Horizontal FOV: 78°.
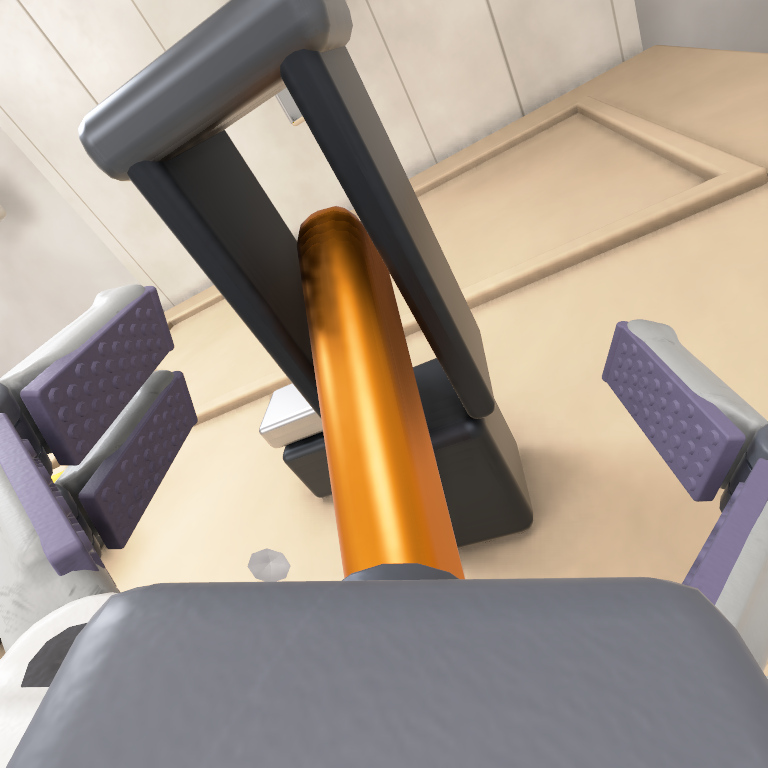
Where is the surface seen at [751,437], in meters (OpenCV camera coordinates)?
(0.071, 0.010, 0.091)

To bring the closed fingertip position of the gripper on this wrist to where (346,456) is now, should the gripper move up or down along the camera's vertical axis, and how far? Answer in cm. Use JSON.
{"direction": "down", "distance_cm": 3.4}

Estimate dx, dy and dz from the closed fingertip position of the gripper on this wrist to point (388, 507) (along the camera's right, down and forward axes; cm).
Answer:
(-0.1, 4.9, 2.3)

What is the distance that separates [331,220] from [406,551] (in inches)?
5.70

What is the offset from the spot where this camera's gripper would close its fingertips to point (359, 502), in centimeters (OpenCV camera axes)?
(-1.1, 4.9, 2.6)

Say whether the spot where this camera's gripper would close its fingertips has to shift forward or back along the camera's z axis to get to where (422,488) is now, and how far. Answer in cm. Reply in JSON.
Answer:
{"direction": "forward", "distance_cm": 3.4}

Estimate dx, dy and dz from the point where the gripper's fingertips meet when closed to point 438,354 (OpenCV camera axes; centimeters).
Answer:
(2.2, -0.5, 7.9)

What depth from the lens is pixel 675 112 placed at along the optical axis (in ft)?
2.152

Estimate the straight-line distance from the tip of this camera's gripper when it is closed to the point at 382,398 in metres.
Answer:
0.044

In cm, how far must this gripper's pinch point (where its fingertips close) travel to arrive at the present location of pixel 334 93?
9.1

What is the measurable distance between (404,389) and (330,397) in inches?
1.20

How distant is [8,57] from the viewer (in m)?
1.072

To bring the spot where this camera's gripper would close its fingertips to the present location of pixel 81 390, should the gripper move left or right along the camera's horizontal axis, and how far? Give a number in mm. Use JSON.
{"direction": "left", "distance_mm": 62}

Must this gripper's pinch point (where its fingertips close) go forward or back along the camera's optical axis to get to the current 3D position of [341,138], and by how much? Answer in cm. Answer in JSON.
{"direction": "forward", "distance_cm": 2.7}

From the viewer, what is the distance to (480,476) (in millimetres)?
257

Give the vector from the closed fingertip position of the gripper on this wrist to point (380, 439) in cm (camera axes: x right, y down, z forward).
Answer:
(-0.4, 2.8, 3.4)

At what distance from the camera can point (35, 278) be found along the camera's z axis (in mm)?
1547

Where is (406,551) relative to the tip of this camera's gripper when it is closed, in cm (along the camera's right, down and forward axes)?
(0.5, 6.2, 1.7)

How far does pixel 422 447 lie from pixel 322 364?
0.169 feet

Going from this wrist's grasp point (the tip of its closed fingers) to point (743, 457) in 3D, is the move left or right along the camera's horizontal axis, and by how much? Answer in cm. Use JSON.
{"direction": "right", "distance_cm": 6.7}
